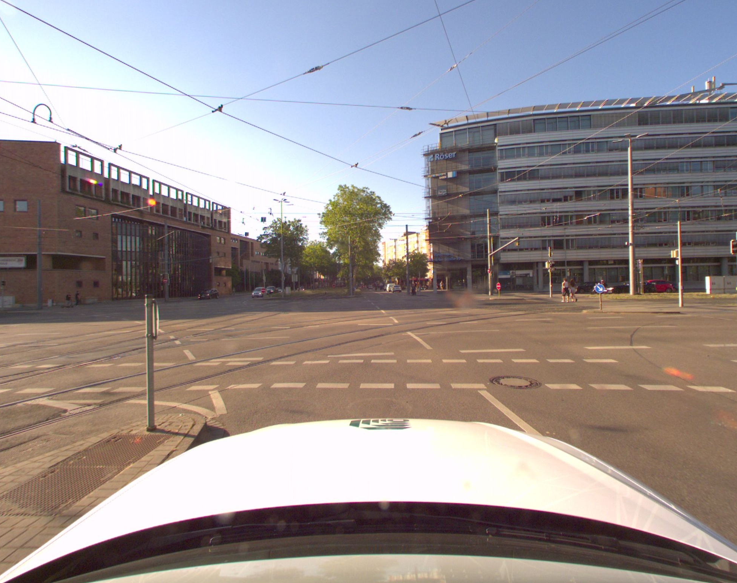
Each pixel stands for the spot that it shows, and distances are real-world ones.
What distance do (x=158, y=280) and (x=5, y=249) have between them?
1793cm

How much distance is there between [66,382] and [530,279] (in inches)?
2121

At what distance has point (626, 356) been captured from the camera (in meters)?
7.48

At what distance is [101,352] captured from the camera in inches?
385

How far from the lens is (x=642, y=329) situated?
37.0 feet

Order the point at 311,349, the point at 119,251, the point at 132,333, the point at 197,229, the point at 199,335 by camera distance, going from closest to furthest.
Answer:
1. the point at 311,349
2. the point at 199,335
3. the point at 132,333
4. the point at 119,251
5. the point at 197,229

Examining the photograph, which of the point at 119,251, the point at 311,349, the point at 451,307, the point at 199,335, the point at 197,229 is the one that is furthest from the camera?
the point at 197,229

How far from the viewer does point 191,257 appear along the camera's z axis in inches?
2600

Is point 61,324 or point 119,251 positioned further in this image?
point 119,251

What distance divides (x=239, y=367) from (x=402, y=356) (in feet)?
11.1

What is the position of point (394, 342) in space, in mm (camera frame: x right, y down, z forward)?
(725, 1345, 9911)

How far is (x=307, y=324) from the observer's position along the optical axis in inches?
616

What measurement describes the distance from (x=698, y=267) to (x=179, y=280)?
78.7 metres

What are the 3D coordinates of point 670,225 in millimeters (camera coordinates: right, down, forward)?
(40186, -8672, 47404)

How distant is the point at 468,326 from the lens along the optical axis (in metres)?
13.3

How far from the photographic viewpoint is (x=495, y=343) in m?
9.31

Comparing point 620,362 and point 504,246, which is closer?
point 620,362

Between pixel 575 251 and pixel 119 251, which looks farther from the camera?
pixel 119 251

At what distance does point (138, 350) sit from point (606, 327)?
14161 mm

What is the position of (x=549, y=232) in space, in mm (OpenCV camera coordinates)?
(24975, -8049, 49400)

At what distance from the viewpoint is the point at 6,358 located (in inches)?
358

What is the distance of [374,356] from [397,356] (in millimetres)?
510

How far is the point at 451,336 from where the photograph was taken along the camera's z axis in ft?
34.8
